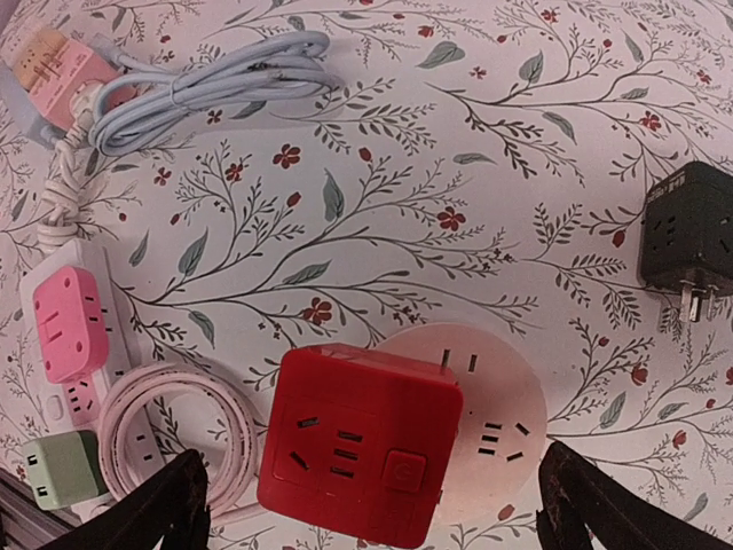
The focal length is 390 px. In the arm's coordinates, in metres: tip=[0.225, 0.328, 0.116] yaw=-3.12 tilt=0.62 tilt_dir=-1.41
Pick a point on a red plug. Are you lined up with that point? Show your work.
Red plug: pixel (364, 421)
Spot straight below the gripper: (378, 456)
Gap right in the picture: about -0.004 m
Gap up in the picture: about 0.011 m
Picture right, in the arm's axes = (cos(yaw), sin(yaw)) = (cos(-3.12), sin(-3.12)) = (-1.000, -0.022)
Picture up, in the arm's axes = (-sin(yaw), cos(yaw)) = (0.022, -1.000)
Move = gap right * picture right + gap up * picture up = -0.004 * (-1.000, -0.022) + 0.011 * (0.022, -1.000) = (0.004, -0.011) m
Target = tip + move = (0.225, 0.328) + (0.004, -0.011) = (0.229, 0.317) m
Distance to move = sqrt(0.004^2 + (-0.011)^2) = 0.012 m
Lined up (within 0.02 m)? 0.012 < 0.02, so yes
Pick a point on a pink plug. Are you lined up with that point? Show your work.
Pink plug: pixel (70, 321)
Spot straight below the gripper: (378, 456)
Gap right in the picture: about -0.179 m
Gap up in the picture: about 0.045 m
Picture right, in the arm's axes = (cos(yaw), sin(yaw)) = (cos(-3.12), sin(-3.12)) = (-1.000, -0.022)
Picture up, in the arm's axes = (-sin(yaw), cos(yaw)) = (0.022, -1.000)
Move = gap right * picture right + gap up * picture up = -0.179 * (-1.000, -0.022) + 0.045 * (0.022, -1.000) = (0.180, -0.041) m
Target = tip + move = (0.225, 0.328) + (0.180, -0.041) = (0.405, 0.287) m
Distance to move = sqrt(0.180^2 + (-0.041)^2) = 0.185 m
Lined up (within 0.02 m)? 0.185 >= 0.02, so no
